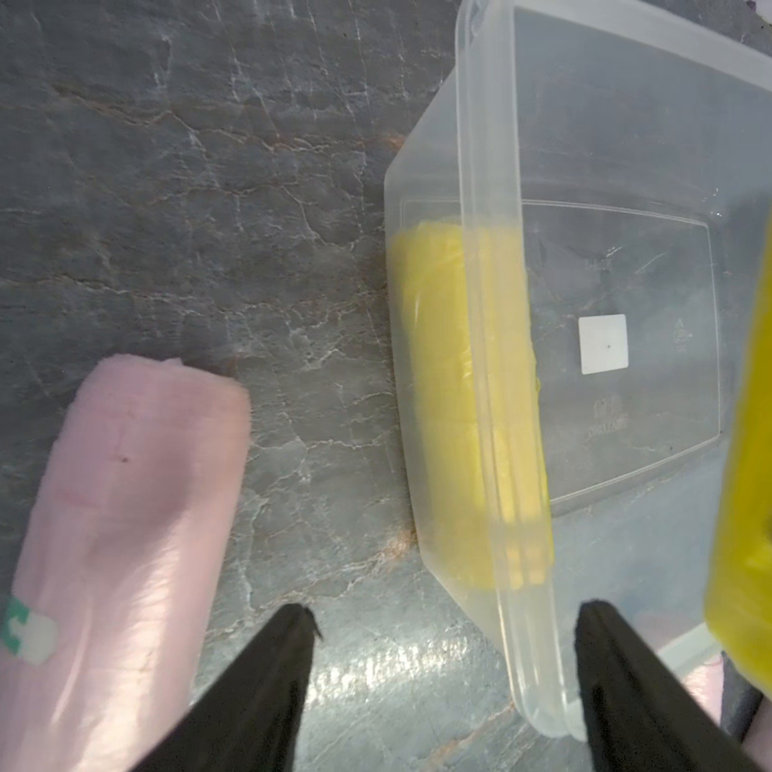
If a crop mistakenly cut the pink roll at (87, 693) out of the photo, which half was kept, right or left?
right

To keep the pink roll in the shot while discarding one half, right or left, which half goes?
right

